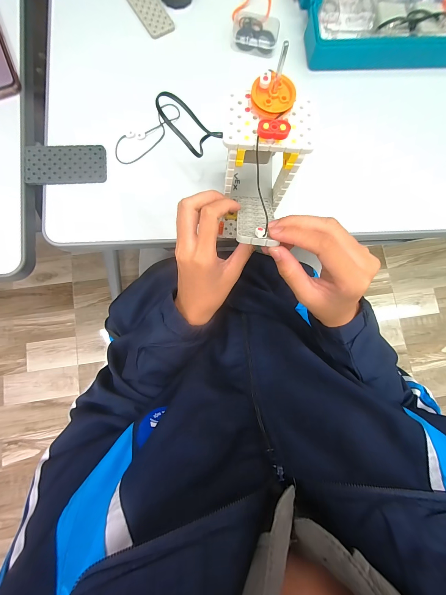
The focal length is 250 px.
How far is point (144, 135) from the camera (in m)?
0.34
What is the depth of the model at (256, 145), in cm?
23.9
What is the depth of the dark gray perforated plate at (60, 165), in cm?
32.9
